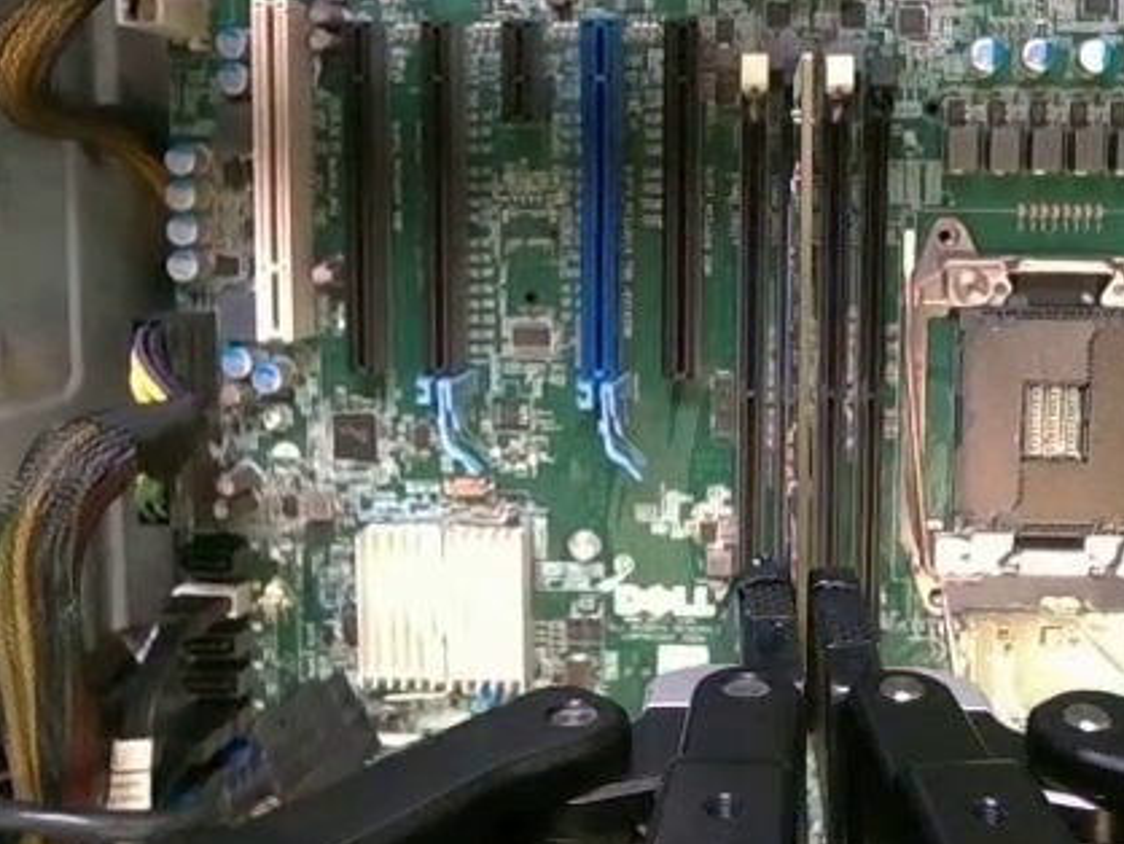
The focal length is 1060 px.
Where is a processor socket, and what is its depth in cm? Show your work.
Position in the image: (1050, 415)
Opposite edges: (1056, 259), (1056, 592)
Size in pixels = 592 - 259 = 333 px
Physical size ≈ 8.4 cm
Depth = focal length · physical size / size in pixels = 1060 · 8.4 / 333 = 26.7 cm
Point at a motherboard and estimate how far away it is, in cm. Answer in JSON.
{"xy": [493, 280], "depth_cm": 27.6}
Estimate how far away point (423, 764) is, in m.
0.092
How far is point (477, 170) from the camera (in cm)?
27.4
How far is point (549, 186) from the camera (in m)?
0.273
